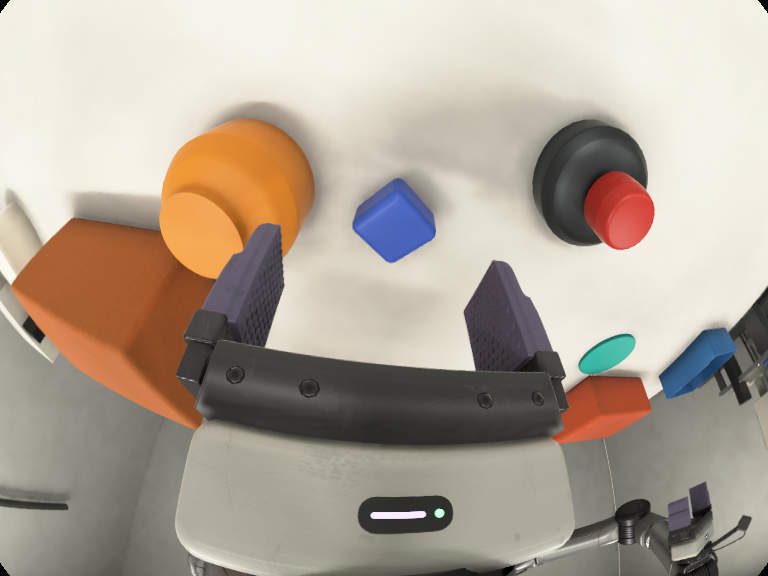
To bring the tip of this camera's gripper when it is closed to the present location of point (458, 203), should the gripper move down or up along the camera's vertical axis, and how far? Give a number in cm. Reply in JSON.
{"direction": "up", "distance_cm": 5.5}

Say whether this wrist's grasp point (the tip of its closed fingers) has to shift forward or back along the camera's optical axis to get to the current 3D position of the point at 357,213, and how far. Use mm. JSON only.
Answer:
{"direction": "forward", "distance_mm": 58}

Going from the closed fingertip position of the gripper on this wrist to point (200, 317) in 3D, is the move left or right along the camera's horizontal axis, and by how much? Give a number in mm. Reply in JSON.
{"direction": "left", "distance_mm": 53}

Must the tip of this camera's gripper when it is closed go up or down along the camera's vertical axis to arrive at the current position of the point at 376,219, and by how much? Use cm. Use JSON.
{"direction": "up", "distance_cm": 3.7}

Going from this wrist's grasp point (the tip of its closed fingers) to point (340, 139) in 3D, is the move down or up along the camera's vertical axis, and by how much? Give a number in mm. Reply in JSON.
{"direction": "up", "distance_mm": 92}

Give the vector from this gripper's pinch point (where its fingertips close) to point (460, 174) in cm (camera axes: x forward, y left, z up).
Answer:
(5.1, -5.3, 7.2)

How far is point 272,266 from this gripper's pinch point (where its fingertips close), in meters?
0.050

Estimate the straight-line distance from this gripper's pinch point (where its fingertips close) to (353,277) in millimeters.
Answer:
130

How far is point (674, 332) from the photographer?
0.937 ft

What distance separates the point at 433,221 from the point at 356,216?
5.3 cm

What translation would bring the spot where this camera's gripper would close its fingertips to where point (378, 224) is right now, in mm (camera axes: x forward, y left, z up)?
(49, 3, 34)

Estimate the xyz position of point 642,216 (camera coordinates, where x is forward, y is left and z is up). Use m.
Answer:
(0.120, -0.159, 0.044)

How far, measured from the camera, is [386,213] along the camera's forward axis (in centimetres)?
17.4

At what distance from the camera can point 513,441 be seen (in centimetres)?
6.0

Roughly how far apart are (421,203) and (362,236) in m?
0.046

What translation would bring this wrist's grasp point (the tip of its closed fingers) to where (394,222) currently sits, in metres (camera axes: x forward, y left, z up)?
(0.047, -0.007, 0.035)

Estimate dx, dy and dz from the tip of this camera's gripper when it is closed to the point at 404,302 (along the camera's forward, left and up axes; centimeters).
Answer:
(14.5, -2.0, -2.1)

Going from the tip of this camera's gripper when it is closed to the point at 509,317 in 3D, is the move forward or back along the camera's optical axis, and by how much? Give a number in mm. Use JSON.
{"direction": "back", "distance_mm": 27}

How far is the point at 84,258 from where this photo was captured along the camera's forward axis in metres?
0.174

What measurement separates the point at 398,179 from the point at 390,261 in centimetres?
5.8
